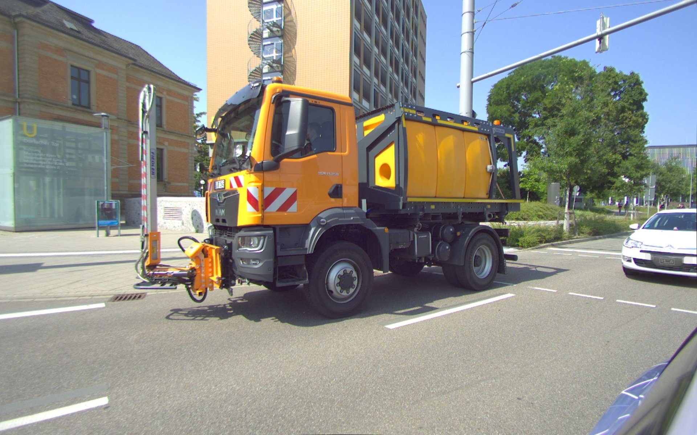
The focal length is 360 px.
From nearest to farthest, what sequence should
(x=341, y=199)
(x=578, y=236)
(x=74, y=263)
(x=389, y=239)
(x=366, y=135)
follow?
1. (x=341, y=199)
2. (x=389, y=239)
3. (x=366, y=135)
4. (x=74, y=263)
5. (x=578, y=236)

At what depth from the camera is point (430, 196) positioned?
5.80 m

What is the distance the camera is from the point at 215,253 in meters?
4.84

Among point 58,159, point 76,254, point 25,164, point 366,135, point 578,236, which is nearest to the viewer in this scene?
point 366,135

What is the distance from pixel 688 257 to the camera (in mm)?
6821

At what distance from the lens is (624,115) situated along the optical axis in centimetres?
4110

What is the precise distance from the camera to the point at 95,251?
9693 mm

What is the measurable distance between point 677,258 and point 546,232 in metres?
7.36

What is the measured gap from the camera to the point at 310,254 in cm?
550

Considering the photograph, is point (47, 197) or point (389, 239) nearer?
point (389, 239)

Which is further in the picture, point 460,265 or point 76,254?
point 76,254

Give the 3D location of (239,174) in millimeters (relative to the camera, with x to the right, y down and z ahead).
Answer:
(-1325, -476, 4554)

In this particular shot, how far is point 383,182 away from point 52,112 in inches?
959

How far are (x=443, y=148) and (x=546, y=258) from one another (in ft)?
20.2

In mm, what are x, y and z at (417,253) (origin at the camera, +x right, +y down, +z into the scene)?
(1192, 628, 5857)

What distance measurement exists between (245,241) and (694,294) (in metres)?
7.45

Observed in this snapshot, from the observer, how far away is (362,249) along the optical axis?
612cm

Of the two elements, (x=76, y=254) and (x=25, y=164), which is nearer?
(x=76, y=254)

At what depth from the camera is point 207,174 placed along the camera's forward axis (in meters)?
5.82

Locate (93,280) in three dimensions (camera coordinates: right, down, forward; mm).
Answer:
(-4746, 1234, 6845)

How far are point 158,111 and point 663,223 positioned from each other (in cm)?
1132

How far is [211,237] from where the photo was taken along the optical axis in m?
5.42

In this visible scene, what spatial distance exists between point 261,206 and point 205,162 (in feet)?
6.80
